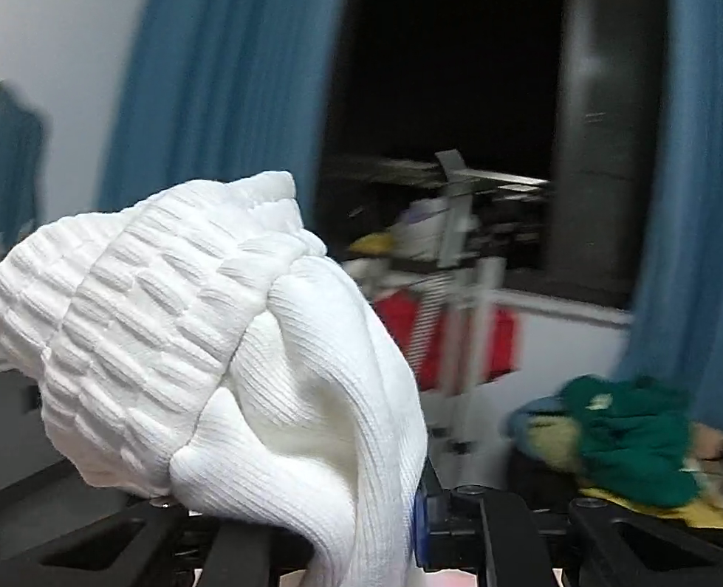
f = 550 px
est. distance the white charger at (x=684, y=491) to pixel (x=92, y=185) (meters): White charger not found
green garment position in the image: (x=633, y=432)
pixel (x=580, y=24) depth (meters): 1.7
